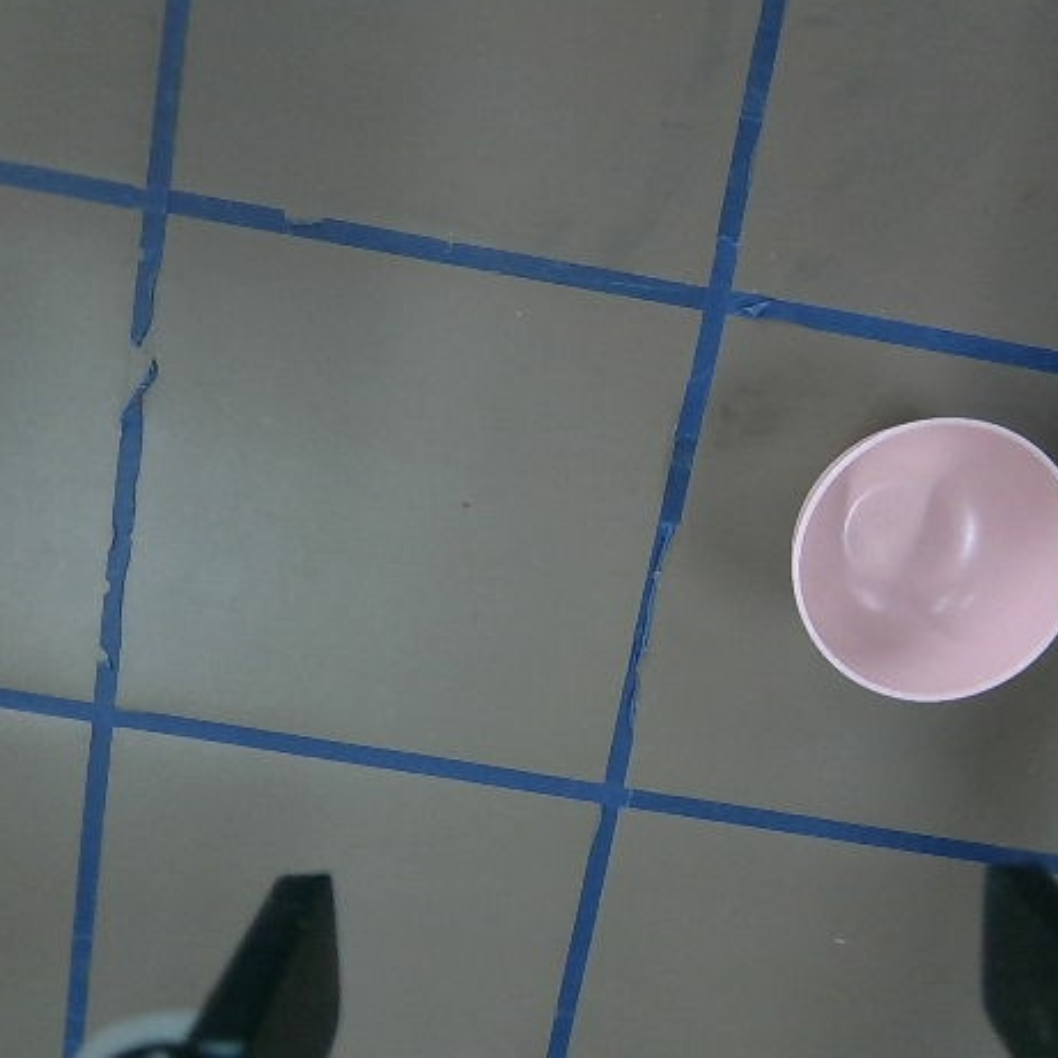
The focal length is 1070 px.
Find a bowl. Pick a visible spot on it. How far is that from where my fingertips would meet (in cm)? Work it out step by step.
Where the fingertips would meet: pixel (653, 894), depth ≈ 16.0 cm
Bowl: pixel (939, 535), depth ≈ 48.1 cm
Forward = object depth - fingertip depth = 48.1 - 16.0 = 32.1 cm
Right of the fingertips ≈ 15.4 cm
Down from the fingertips ≈ -4.7 cm
Total distance = √(forward² + right² + down²) = √(32.1² + 15.4² + (-4.7)²) = 35.9 cm
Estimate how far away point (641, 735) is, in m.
0.506
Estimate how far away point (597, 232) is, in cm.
45.6
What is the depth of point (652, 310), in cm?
46.4
